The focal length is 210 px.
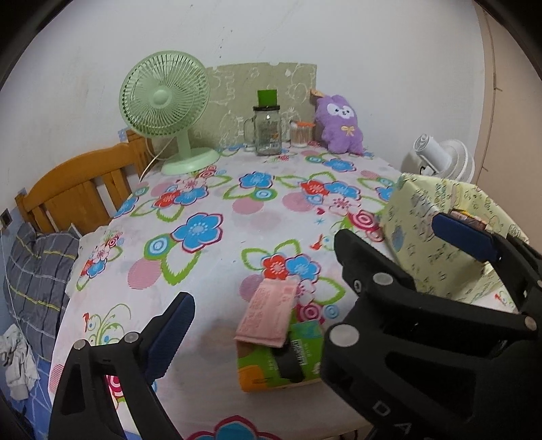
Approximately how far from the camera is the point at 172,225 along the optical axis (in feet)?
1.05

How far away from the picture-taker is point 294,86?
54.4 centimetres

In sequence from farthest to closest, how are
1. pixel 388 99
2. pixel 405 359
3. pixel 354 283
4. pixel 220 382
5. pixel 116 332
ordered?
1. pixel 388 99
2. pixel 116 332
3. pixel 220 382
4. pixel 354 283
5. pixel 405 359

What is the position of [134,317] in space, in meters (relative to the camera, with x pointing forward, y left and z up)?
(0.190, 0.162, -0.094)

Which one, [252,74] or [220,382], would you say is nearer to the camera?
[220,382]

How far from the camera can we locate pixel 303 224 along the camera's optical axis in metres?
0.31

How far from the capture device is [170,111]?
35.3 cm

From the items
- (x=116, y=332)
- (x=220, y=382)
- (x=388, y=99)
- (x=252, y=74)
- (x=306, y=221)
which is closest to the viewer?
(x=220, y=382)

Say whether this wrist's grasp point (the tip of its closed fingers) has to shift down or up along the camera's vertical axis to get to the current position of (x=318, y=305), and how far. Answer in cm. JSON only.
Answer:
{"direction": "down", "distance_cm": 3.7}

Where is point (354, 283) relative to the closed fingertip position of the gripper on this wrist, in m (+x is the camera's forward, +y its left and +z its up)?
(-0.050, -0.034, 0.016)

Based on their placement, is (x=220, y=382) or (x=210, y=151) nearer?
(x=220, y=382)

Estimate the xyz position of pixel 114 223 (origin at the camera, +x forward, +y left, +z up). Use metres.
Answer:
(0.338, 0.327, 0.028)

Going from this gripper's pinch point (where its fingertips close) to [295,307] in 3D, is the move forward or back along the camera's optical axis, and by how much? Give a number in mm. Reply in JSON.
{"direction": "forward", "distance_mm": 75}

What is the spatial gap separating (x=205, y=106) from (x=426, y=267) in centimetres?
51.0

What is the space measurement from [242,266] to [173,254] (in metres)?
0.10

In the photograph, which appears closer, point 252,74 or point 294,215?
point 294,215

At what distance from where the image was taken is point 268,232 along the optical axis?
0.980 ft

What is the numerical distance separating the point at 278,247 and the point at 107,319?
0.25 m

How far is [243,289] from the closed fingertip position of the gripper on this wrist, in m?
0.10

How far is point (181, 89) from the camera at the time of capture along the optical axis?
0.33 m

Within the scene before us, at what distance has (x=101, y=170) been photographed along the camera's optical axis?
54.0 centimetres

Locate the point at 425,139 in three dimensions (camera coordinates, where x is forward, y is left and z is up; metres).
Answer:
(0.571, -0.583, 0.373)

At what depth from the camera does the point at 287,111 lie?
23.65 inches

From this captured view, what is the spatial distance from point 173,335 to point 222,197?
32.9 centimetres

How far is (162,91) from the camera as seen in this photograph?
0.31 m

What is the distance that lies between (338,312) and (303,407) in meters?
0.10

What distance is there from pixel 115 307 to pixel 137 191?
346 mm
